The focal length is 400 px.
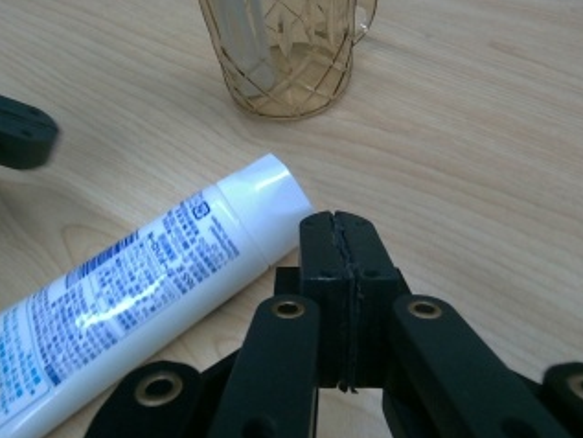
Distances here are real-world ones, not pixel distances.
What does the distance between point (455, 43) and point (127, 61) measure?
205 millimetres

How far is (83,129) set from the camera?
0.228 metres

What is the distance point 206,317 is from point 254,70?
0.116 m

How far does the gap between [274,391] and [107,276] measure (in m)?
0.106

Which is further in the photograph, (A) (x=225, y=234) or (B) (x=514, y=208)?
(B) (x=514, y=208)

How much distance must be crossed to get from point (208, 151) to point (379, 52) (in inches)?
4.70

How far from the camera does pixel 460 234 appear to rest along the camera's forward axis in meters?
0.167

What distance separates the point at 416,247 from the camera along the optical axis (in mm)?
166

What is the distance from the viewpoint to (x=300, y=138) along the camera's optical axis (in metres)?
0.206

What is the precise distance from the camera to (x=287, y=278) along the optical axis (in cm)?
8.9

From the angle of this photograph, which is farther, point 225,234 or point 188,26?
point 188,26

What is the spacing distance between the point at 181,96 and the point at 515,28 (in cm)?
20.4

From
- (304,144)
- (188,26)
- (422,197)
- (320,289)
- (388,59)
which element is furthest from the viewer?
(188,26)

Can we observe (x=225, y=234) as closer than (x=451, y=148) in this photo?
Yes

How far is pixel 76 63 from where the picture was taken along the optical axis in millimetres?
264

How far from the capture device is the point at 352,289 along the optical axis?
0.256 ft

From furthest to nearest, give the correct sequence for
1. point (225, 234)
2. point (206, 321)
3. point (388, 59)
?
point (388, 59) > point (206, 321) > point (225, 234)

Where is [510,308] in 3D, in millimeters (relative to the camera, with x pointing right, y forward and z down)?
(82, 148, 34)

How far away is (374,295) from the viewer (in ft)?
0.252

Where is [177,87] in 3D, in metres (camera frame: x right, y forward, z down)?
(-0.068, 0.239, -0.078)

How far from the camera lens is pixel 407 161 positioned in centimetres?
19.1

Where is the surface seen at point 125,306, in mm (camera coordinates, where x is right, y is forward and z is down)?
(-56, 136, 30)

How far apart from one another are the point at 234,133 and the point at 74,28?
172 millimetres
